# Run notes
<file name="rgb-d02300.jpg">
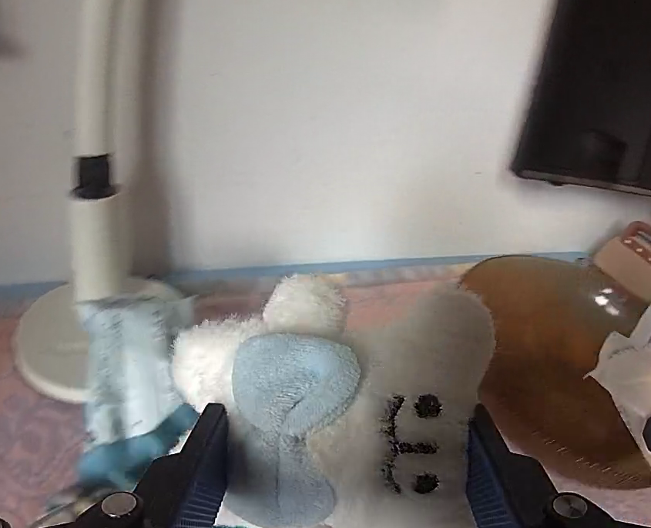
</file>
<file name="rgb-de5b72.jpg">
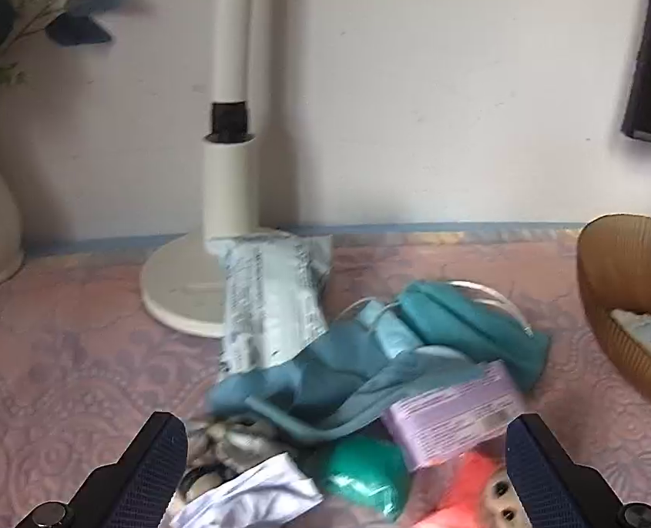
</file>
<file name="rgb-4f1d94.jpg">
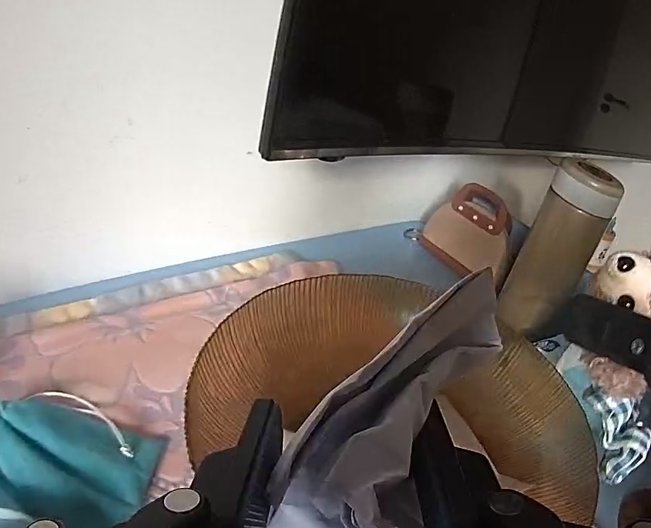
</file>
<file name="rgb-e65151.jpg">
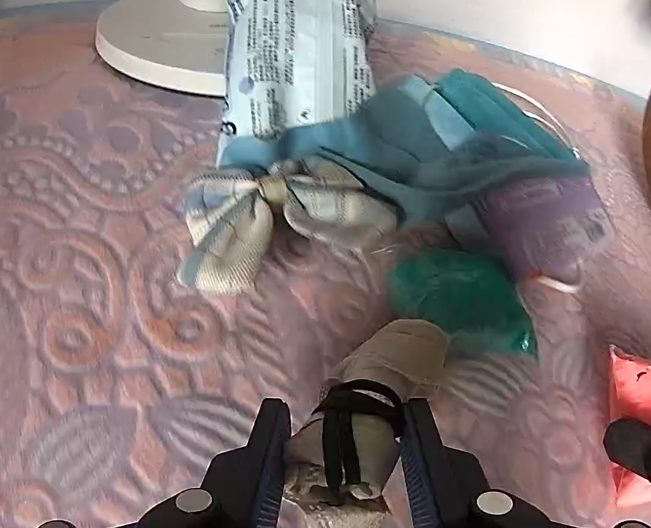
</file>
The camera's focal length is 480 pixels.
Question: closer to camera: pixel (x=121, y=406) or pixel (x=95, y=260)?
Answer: Pixel (x=121, y=406)

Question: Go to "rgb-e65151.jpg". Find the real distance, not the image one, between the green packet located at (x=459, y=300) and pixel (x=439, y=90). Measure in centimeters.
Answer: 14.9 cm

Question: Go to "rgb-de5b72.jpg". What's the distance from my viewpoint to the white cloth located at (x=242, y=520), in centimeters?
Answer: 19.3 cm

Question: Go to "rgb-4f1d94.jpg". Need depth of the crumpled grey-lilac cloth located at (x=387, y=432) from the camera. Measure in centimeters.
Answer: 9.0 cm

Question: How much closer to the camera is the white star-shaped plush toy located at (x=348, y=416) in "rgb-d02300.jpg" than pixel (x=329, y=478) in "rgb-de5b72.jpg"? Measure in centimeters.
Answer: 11.9 cm

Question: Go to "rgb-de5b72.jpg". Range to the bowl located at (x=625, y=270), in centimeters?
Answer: 36.0 cm

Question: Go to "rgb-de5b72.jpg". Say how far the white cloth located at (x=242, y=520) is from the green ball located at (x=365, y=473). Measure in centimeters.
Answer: 6.8 cm

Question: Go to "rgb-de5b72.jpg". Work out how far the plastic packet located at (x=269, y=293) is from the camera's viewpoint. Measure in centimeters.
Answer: 30.4 cm

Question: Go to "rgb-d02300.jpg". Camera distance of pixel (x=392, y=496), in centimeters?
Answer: 10.3 cm

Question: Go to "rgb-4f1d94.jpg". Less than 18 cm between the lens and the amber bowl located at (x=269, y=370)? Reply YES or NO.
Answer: NO

